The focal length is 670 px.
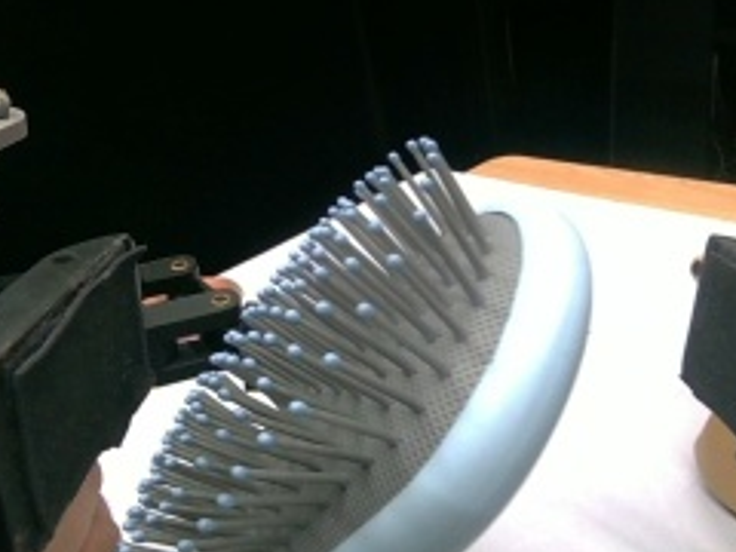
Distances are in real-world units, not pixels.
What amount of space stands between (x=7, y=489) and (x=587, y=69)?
1.457 metres

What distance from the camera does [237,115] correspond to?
1.223 meters

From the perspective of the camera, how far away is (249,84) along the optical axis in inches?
48.13

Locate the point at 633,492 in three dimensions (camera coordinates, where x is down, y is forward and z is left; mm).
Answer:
(84, 263, -103)

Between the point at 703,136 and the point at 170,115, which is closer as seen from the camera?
the point at 170,115

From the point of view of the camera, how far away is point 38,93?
998mm

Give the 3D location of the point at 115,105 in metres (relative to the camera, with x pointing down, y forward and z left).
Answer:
(-0.278, 1.074, 0.413)

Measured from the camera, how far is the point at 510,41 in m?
1.452

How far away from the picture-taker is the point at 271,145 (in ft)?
4.217

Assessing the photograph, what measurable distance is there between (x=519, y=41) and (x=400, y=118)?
308mm

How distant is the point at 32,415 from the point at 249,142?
1.229 meters

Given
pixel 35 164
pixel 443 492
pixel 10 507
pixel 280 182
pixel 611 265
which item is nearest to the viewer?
pixel 10 507

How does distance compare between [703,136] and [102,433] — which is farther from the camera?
[703,136]

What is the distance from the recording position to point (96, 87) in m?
1.047

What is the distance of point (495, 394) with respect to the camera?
0.104m

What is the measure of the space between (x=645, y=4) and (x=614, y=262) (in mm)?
1116

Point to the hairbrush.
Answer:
[433,378]

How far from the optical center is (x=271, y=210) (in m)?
1.326
